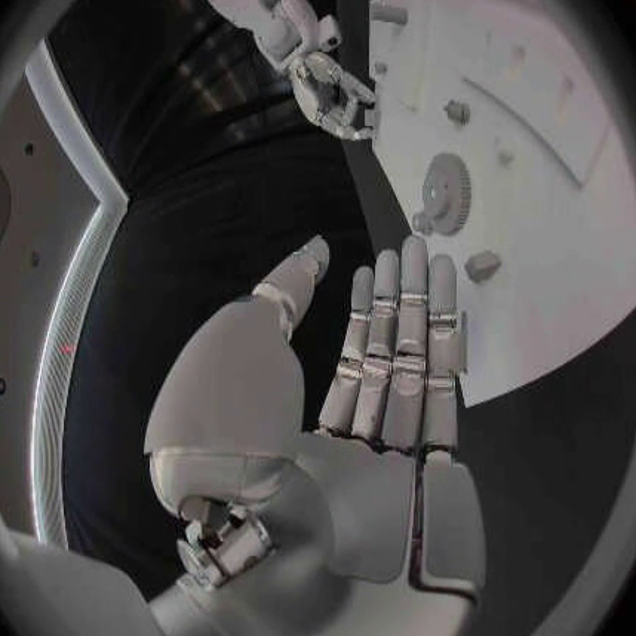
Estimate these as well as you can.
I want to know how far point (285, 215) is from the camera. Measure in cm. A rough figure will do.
The depth is 107 cm.

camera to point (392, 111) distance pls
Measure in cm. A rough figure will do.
It's roughly 23 cm from the lens.

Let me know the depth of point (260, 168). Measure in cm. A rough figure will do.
The camera is 128 cm from point (260, 168).

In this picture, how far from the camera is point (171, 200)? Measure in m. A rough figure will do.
Looks like 1.20 m.

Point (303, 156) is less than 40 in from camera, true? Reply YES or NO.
NO

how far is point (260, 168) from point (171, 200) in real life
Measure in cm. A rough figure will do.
73 cm

